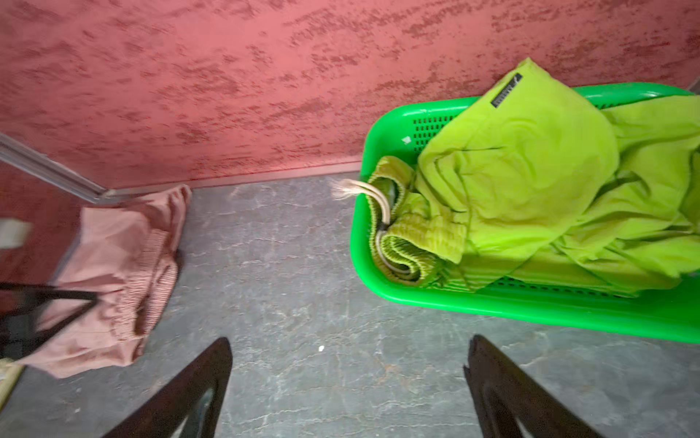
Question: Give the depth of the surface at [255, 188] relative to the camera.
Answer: 0.512 m.

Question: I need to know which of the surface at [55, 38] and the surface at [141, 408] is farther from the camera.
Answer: The surface at [55, 38].

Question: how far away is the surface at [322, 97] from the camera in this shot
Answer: 0.370 m.

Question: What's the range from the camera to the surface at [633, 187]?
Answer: 0.285 m.

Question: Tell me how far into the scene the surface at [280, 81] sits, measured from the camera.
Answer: 0.352 m.

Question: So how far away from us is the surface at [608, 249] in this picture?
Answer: 0.280 m.

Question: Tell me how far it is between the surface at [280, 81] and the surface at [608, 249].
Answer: 0.456 m.

